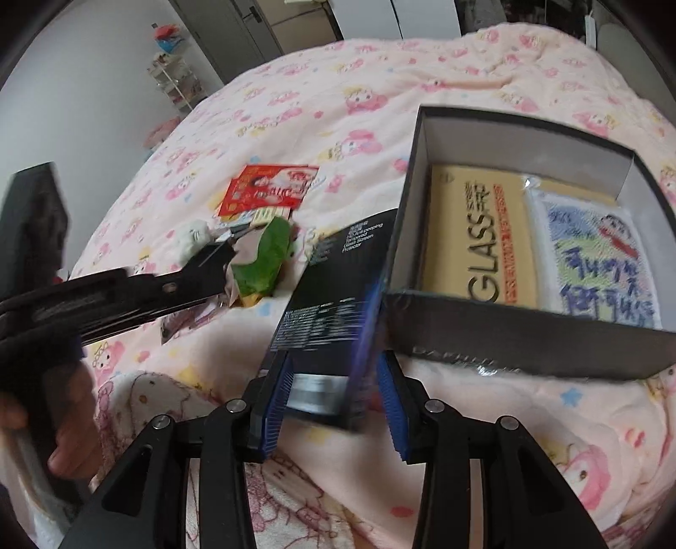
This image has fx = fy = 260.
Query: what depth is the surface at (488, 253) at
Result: 20.3 centimeters
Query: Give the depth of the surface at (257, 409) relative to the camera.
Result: 7.6 centimeters
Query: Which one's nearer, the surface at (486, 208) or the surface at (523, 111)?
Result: the surface at (486, 208)
